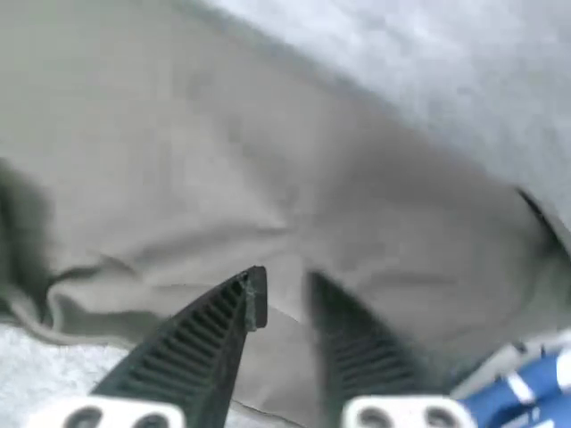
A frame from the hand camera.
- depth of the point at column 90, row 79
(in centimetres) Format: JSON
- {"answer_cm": 14.4}
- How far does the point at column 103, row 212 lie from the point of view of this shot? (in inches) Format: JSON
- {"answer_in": 6.6}
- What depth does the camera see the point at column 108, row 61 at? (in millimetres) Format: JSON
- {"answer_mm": 141}
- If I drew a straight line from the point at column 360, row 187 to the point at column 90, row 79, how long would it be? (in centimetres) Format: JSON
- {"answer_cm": 10.7}
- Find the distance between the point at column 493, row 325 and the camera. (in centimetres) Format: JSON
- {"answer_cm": 18.8}
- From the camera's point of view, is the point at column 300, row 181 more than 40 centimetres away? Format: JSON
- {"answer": false}
